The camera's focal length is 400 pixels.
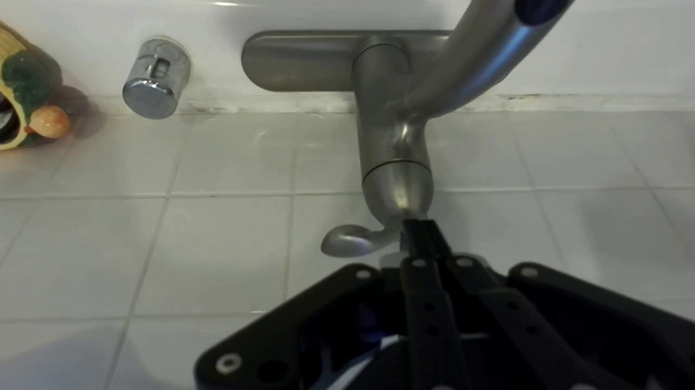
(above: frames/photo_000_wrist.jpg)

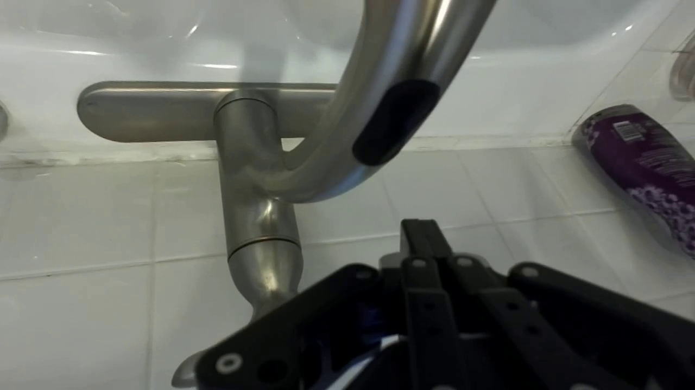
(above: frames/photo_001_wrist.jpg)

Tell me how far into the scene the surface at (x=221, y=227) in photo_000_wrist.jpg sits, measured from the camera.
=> 339 mm
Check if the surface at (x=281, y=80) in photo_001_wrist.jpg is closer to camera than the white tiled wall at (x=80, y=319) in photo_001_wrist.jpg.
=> nope
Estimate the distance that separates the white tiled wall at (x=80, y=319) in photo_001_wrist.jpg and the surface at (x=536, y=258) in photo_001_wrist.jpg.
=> 404 mm
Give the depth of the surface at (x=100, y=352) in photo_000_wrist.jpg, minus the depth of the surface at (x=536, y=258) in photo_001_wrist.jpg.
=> -131 mm
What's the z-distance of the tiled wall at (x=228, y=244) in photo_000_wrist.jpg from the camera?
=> 330 mm
